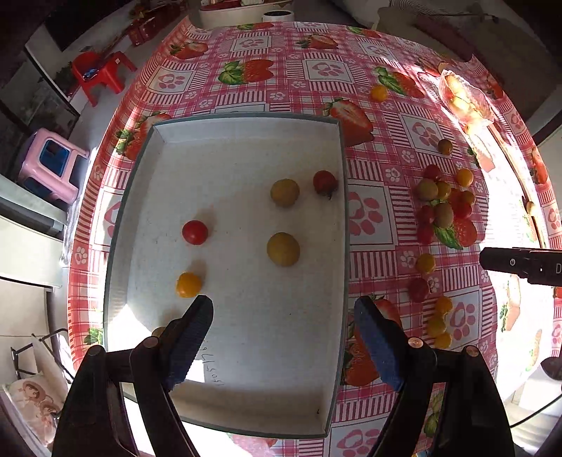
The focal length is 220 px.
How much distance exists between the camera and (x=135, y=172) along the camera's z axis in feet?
0.580

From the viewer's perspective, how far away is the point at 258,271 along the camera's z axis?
0.593 ft

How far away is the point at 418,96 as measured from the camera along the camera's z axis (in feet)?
0.797

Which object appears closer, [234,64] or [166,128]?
[166,128]

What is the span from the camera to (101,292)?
0.164 meters

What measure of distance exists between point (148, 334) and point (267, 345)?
0.117 meters

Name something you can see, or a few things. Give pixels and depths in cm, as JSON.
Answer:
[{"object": "dark red tomato", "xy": [325, 182], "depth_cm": 18.4}, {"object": "white tray", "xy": [169, 148], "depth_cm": 21.6}, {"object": "orange tomato", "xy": [189, 285], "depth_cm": 16.1}]

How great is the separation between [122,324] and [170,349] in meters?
0.161

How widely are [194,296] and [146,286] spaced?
6.0cm

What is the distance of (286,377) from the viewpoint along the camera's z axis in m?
0.159

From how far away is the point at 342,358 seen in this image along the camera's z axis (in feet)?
0.451

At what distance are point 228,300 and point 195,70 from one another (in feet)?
1.179

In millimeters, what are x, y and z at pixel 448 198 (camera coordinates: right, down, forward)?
(198, -49, 200)

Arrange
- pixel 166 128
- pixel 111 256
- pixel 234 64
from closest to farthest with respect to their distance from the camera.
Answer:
pixel 111 256, pixel 166 128, pixel 234 64

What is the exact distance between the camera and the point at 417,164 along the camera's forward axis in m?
0.211

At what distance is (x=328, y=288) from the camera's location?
17.7 cm

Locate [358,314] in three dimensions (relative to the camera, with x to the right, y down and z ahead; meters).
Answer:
(0.039, 0.038, 0.102)

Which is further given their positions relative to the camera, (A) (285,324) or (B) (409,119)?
(B) (409,119)
